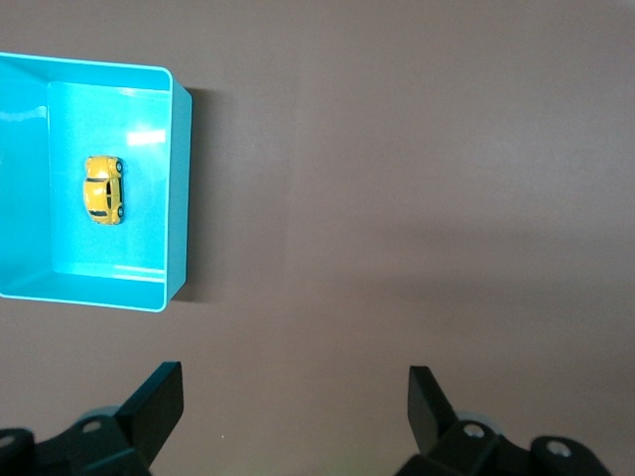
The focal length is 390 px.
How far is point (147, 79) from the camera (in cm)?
52.7
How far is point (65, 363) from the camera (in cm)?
65.0
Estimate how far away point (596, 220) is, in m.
0.600
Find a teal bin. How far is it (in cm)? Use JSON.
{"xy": [69, 111], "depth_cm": 58.6}
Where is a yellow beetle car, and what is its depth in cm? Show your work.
Pixel: (102, 183)
Edges: (103, 156), (103, 223)
Size in pixels = 223 − 156 = 67 px
Actual size ≈ 10.2 cm
Depth = focal length × actual size / size in pixels = 390 × 10.2 / 67 = 59.4 cm
